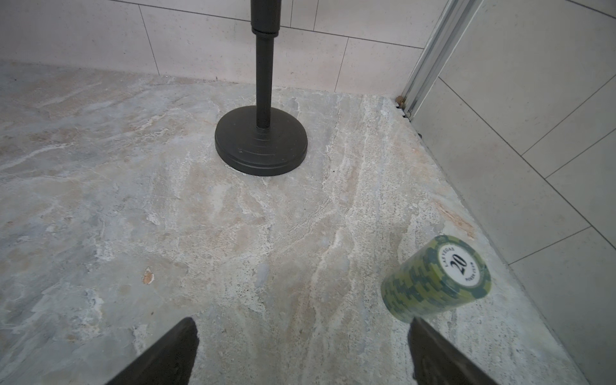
Prompt: depth of the black microphone stand at (262, 140)
Use mm. Leave out the unit.
Response: 253

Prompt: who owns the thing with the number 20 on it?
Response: can't tell from the photo

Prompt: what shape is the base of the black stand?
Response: round, like a disc

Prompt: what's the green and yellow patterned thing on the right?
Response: it looks like a stack of poker chips.

